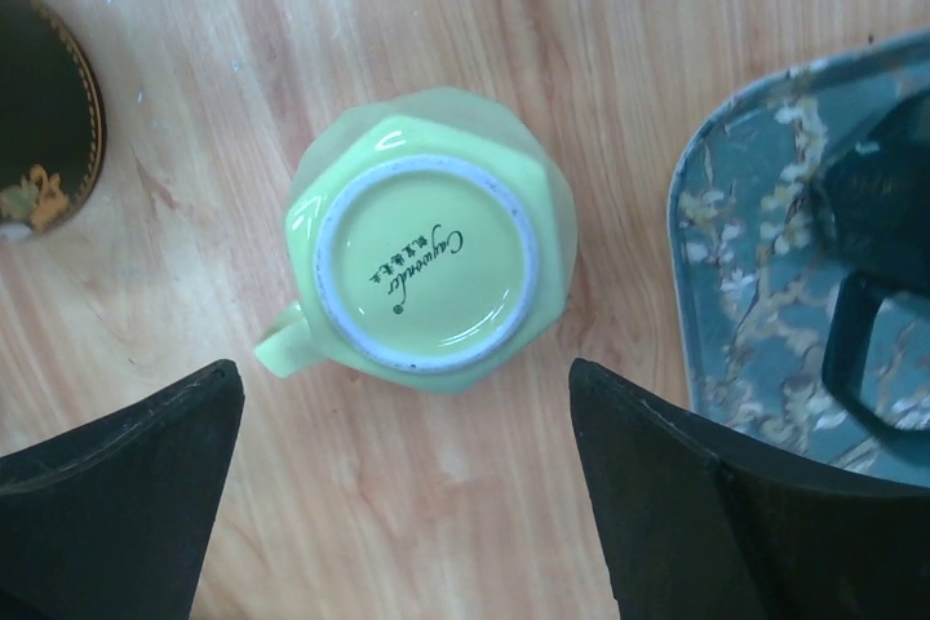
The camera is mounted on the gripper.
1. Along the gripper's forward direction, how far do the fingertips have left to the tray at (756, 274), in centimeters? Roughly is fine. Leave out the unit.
7
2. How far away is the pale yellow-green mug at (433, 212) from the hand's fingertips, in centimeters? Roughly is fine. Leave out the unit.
5
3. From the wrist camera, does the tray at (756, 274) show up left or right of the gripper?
right
